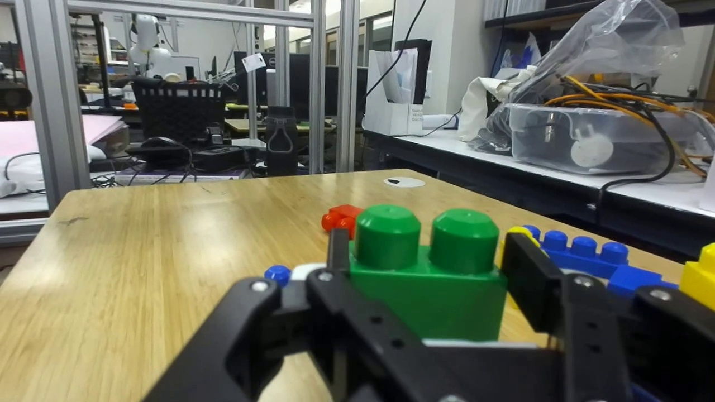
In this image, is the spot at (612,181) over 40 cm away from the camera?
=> yes
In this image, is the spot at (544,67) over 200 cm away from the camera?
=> no
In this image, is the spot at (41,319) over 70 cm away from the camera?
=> no
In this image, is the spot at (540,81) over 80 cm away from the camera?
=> yes
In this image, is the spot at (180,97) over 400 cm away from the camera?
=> no
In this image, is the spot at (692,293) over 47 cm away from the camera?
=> no
